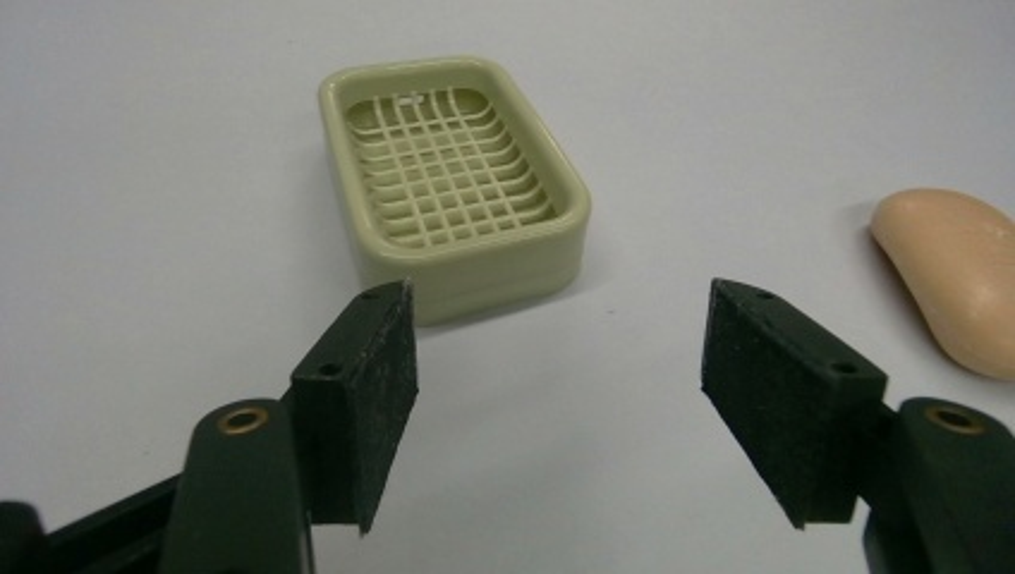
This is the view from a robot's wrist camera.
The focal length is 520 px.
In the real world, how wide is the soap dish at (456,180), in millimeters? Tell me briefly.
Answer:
The true width of the soap dish at (456,180) is 83mm.
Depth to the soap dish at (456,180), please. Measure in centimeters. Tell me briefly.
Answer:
In camera coordinates, the soap dish at (456,180) has a depth of 21.3cm.
